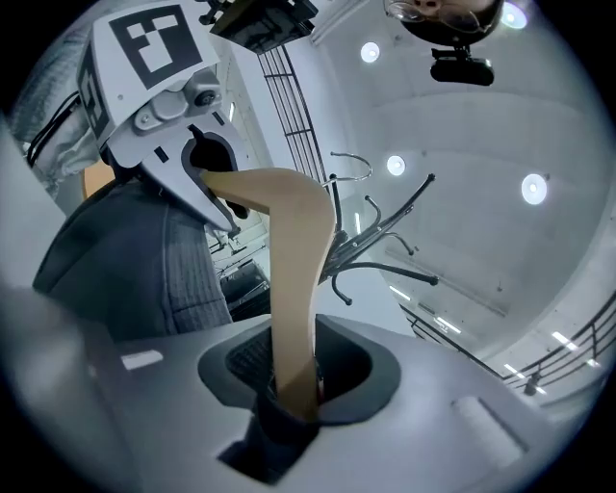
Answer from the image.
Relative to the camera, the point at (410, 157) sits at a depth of 10.5 ft.
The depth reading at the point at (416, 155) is 10.0 ft.
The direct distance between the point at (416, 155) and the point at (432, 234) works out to 8.2 ft.
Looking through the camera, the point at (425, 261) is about 14.6 ft away.
